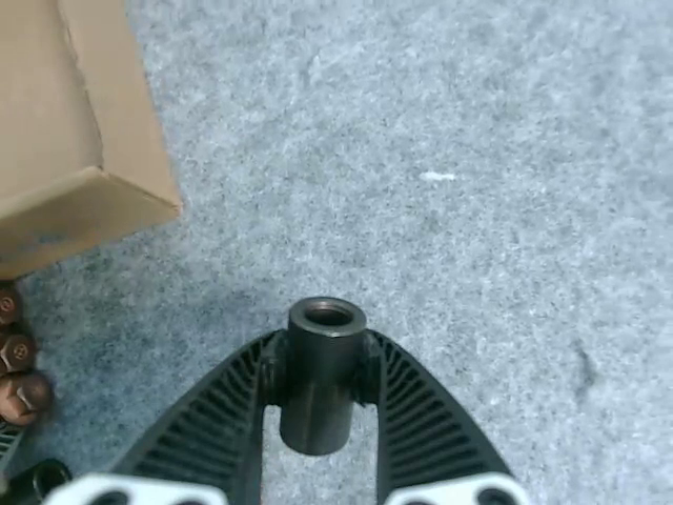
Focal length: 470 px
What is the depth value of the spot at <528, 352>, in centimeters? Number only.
16.9
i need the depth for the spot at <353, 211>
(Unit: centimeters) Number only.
18.1
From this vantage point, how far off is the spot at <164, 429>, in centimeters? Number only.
8.5
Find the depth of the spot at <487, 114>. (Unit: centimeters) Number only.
17.9
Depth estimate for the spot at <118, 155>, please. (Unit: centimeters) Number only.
14.6
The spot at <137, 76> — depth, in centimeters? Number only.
18.4
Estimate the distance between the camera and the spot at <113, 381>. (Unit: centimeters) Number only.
18.3
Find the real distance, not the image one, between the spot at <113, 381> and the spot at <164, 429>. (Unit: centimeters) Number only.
11.5
